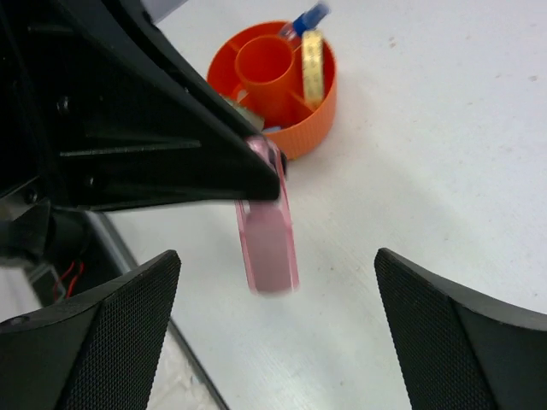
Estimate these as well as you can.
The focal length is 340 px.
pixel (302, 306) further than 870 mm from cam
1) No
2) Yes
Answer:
1
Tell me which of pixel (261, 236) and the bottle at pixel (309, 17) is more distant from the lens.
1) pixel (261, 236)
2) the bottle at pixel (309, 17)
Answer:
2
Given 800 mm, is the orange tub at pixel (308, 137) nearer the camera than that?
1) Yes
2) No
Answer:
1
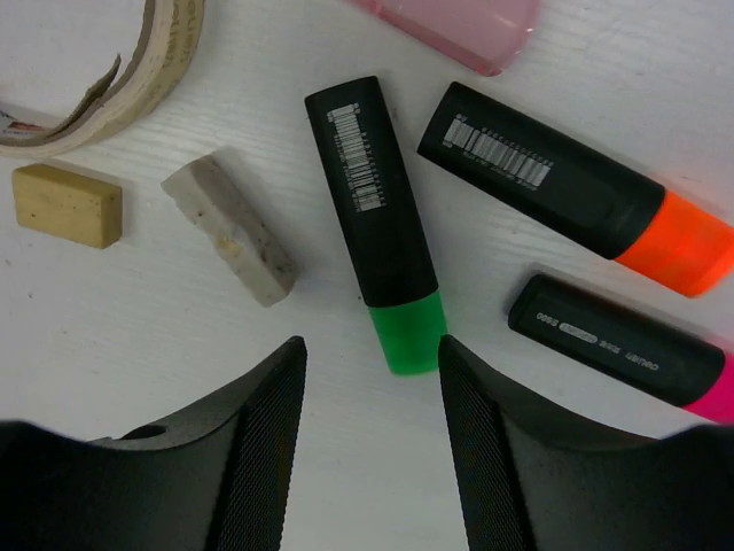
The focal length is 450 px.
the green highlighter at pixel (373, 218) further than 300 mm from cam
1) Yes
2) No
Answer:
2
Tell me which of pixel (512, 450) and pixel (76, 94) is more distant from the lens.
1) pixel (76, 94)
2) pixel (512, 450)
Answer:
1
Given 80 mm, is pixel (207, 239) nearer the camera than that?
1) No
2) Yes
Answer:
1
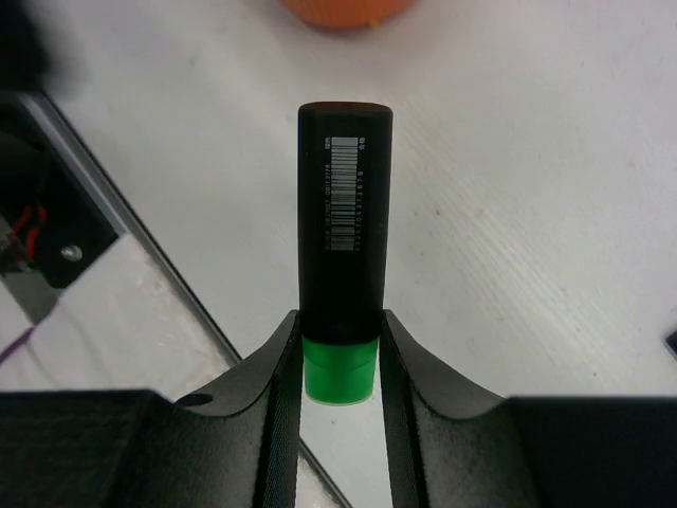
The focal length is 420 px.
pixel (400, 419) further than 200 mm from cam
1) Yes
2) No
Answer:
2
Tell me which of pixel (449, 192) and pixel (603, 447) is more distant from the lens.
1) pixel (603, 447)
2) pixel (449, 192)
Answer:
2
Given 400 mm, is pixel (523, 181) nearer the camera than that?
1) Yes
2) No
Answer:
1
